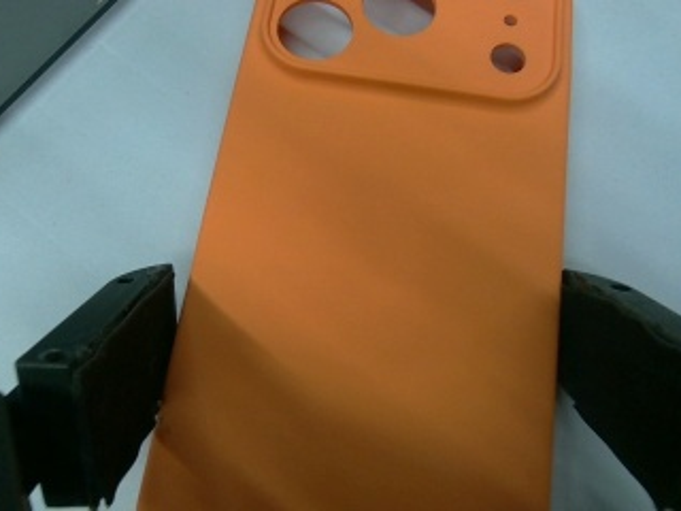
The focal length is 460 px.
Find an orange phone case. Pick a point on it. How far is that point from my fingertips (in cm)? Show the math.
Where the fingertips would meet: pixel (353, 282), depth: about 11.2 cm
Orange phone case: pixel (377, 265), depth: about 8.3 cm
Ahead = object depth - fingertip depth = 8.3 - 11.2 = -2.9 cm
Right of the fingertips: about 0.2 cm
Down from the fingertips: about -0.5 cm
Straight-line distance = sqrt(ahead^2 + right^2 + down^2) = sqrt((-2.9)^2 + 0.2^2 + (-0.5)^2) = 2.9 cm
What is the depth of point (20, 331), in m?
0.100
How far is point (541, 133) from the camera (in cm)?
8.8
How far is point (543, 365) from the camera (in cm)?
7.8
